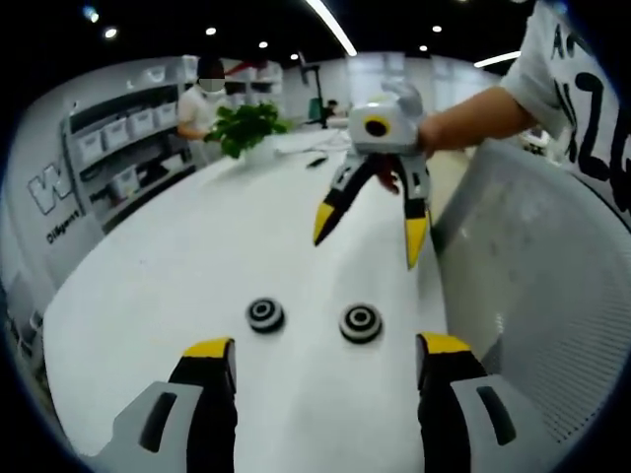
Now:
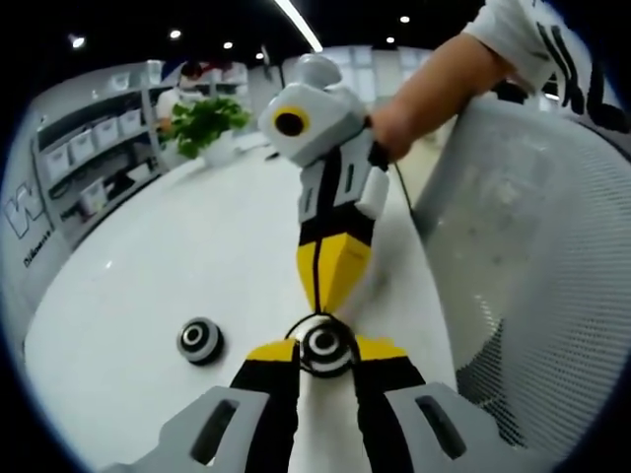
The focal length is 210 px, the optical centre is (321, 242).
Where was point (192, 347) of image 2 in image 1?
[259, 318]
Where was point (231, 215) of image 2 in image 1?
[280, 217]
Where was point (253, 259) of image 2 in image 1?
[305, 256]
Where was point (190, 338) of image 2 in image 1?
[259, 311]
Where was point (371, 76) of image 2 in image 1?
[404, 83]
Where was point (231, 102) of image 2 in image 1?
[273, 109]
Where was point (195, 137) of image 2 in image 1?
[239, 139]
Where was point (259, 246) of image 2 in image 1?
[309, 246]
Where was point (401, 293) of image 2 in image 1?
[417, 290]
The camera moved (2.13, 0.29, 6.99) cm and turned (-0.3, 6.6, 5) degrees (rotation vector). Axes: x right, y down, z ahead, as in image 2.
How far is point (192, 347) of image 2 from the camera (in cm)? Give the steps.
In image 1: (259, 318)
Lens distortion: too large to triangulate
Depth by eye ≈ 12.7 cm
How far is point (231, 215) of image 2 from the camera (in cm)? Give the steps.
In image 1: (280, 217)
Lens distortion: too large to triangulate
Depth by eye ≈ 33.8 cm
